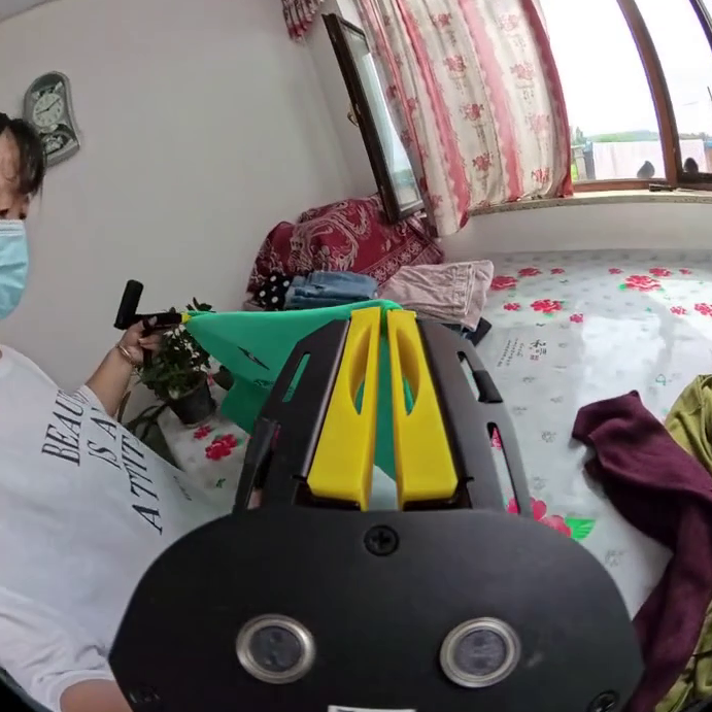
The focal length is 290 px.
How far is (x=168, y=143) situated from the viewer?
1374 millimetres

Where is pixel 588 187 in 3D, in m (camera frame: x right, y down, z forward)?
(1.713, -1.184, 1.443)

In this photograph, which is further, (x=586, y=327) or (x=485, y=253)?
(x=485, y=253)

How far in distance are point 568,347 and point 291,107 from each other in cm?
273.7

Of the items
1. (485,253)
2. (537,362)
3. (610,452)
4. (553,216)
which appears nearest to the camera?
(610,452)

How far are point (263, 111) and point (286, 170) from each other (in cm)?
56.0

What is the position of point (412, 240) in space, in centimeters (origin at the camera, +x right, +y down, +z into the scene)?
(45.3, -91.8, 216.1)

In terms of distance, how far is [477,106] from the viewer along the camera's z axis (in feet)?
4.734

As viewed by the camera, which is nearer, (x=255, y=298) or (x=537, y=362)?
(x=537, y=362)

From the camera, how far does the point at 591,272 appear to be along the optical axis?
4.619ft

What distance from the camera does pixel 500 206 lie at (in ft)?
5.923

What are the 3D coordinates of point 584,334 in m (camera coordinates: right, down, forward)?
(1.006, -0.066, 1.031)

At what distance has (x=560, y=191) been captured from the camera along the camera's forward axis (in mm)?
1534

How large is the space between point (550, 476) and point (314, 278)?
1.229m

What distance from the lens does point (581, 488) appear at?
56.4cm

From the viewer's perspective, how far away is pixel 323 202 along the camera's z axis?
237.0cm

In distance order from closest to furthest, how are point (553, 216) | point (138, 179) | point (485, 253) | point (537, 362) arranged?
point (537, 362), point (138, 179), point (553, 216), point (485, 253)

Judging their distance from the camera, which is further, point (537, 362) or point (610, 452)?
point (537, 362)

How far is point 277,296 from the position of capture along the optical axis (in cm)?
184.1

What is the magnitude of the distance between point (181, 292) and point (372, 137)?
67.38 inches

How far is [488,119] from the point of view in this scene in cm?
145.2

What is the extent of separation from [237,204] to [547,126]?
233.6 centimetres

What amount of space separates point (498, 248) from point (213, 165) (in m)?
2.297
